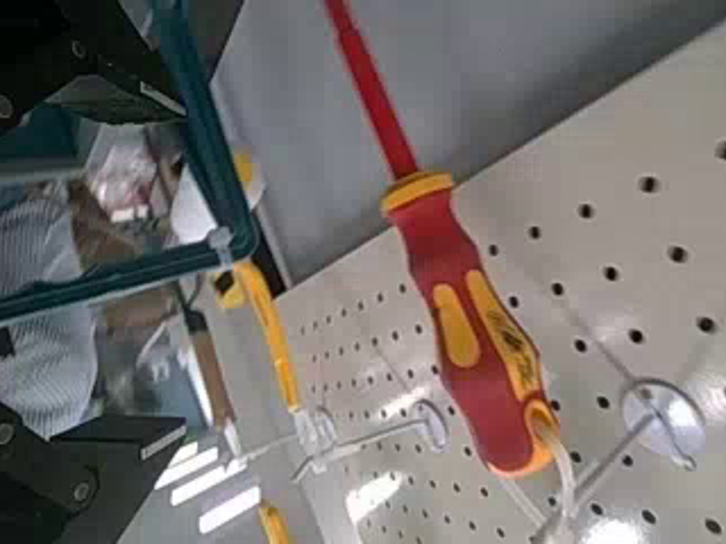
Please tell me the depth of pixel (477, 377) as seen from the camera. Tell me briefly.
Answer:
It's about 14 cm away.
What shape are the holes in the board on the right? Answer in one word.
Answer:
Round
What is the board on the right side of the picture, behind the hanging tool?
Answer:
It is a light-coloured pegboard.
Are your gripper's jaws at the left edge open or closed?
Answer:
They are open, with a wide gap between them.
